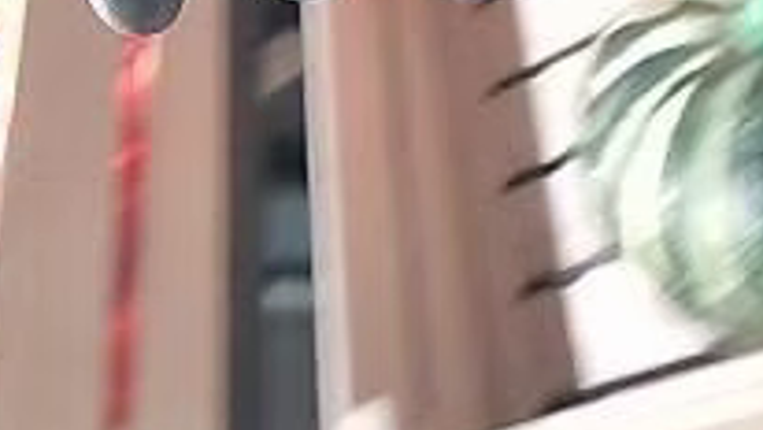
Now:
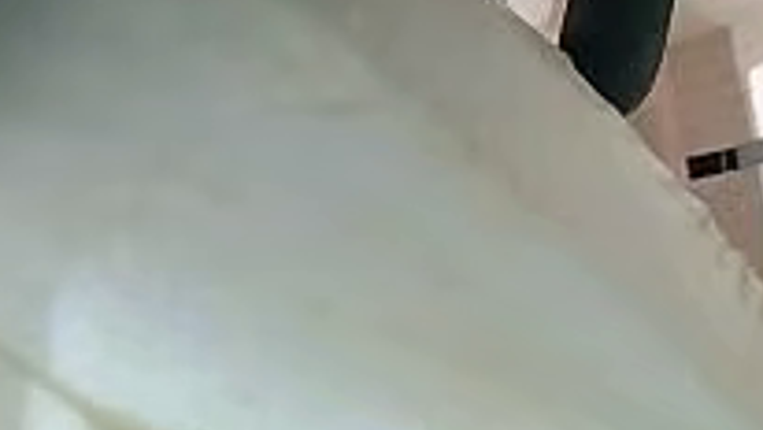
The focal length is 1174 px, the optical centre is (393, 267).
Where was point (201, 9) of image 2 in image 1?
out of view
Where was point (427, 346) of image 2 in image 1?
out of view
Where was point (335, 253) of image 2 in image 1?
out of view
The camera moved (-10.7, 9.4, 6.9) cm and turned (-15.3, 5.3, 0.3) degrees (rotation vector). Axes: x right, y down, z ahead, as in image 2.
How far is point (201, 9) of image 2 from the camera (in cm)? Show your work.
Match in image 1: out of view, so can't triangulate
Depth ≈ 8.8 cm
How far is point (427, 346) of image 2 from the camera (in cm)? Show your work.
Match in image 1: out of view, so can't triangulate
Depth ≈ 10.7 cm
